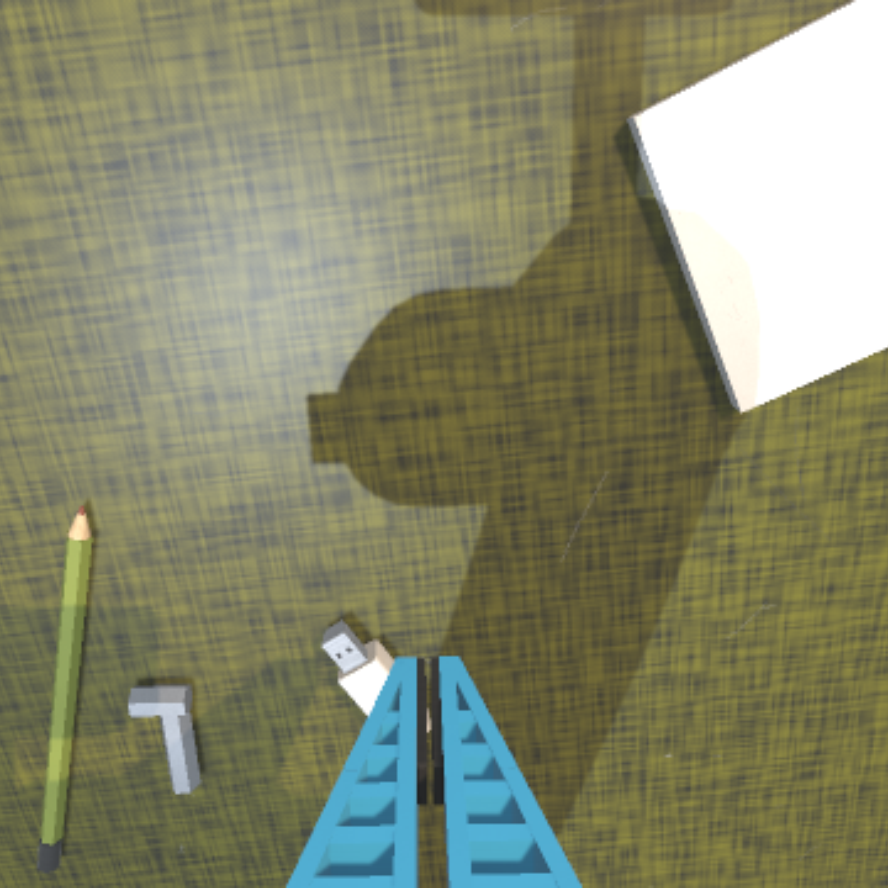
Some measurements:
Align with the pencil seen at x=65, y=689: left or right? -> Left, as far as I can tell.
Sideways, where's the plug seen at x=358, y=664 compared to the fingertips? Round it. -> That's 2 cm to the left.
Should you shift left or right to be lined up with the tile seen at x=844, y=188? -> Pretty sure it's right.
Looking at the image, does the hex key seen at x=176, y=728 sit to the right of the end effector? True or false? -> False.
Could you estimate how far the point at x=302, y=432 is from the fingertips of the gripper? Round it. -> roughly 8 cm
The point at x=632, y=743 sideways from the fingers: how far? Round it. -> Estimate: 7 cm to the right.
